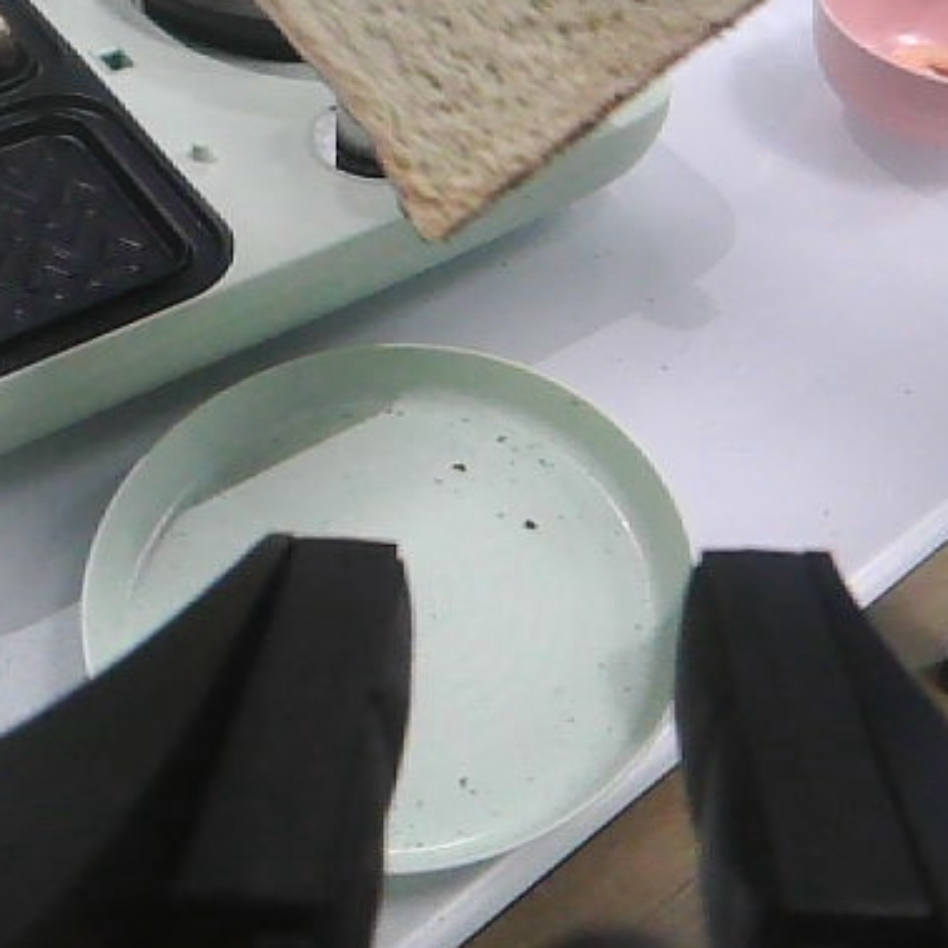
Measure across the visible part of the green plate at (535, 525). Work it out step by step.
Real size ≈ 18.2 cm
Edges: (176, 426), (649, 743)
Size in pixels = √((649 − 176)² + (743 − 426)²) = 569 px
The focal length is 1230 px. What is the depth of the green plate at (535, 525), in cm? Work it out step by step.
Distance from the camera = focal length × real size ÷ size in pixels = 1230 × 18.2 ÷ 569 = 39.3 cm
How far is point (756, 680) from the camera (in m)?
0.092
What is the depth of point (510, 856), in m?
0.341
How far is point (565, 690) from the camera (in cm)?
37.4
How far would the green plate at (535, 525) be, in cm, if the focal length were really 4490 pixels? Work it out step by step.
Distance from the camera = focal length × real size ÷ size in pixels = 4490 × 18.2 ÷ 569 = 143.6 cm
